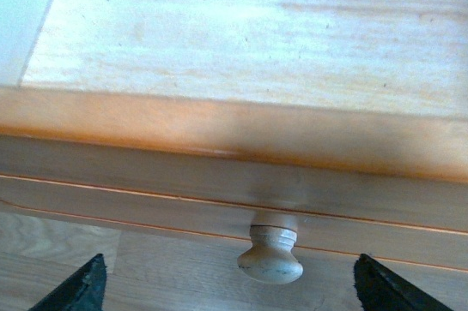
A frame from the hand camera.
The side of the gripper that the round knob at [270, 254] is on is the right.
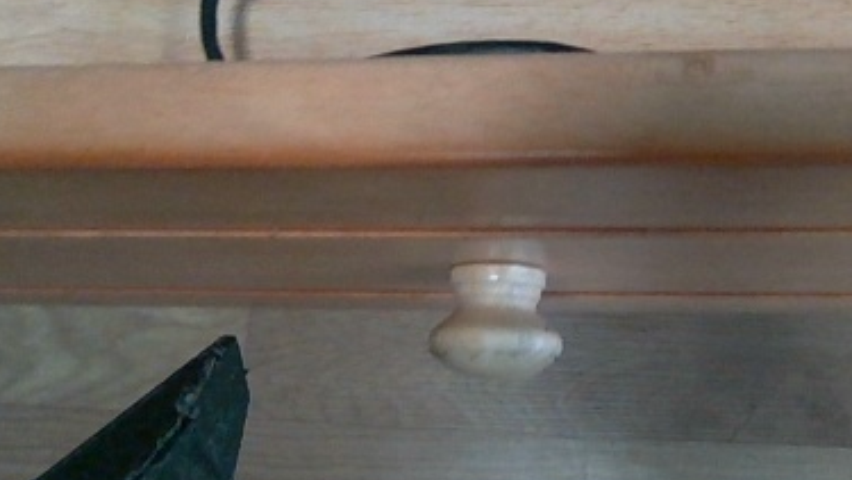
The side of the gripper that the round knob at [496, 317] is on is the left.
